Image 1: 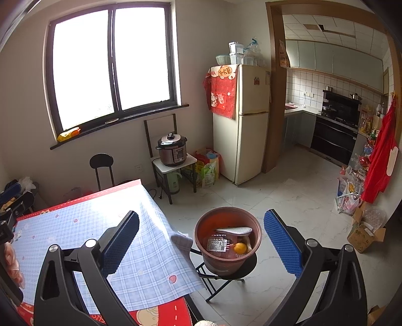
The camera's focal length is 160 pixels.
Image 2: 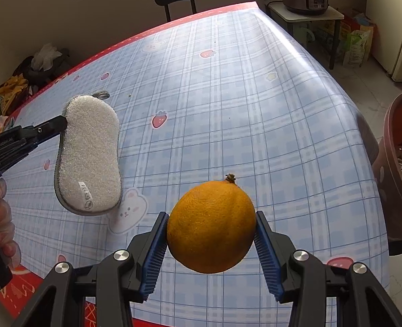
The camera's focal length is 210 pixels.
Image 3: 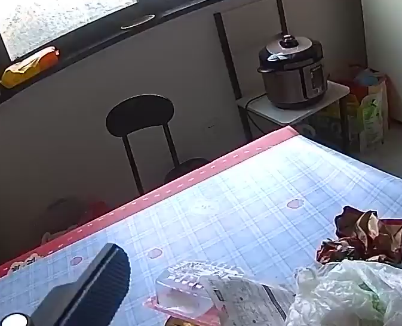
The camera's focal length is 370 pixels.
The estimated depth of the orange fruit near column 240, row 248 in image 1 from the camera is 0.53 m.
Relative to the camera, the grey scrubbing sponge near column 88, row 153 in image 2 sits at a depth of 0.23 m.
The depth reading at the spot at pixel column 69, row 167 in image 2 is 0.21 m.
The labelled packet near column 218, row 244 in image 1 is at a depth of 0.56 m.
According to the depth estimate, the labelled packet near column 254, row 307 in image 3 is 0.43 m from the camera.
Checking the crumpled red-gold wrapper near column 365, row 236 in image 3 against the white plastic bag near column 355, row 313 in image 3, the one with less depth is the white plastic bag.
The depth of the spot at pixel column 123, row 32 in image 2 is 1.15 m.
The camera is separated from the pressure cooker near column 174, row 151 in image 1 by 1.41 m.
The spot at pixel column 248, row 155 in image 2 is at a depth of 0.23 m.
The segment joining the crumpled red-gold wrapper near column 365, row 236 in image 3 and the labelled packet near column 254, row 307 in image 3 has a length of 0.19 m.
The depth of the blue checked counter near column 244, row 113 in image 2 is 0.26 m.
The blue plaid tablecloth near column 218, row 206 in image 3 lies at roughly 0.72 m from the camera.
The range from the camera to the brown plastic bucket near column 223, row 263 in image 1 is 0.46 m.
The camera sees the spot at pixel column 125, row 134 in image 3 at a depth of 1.28 m.
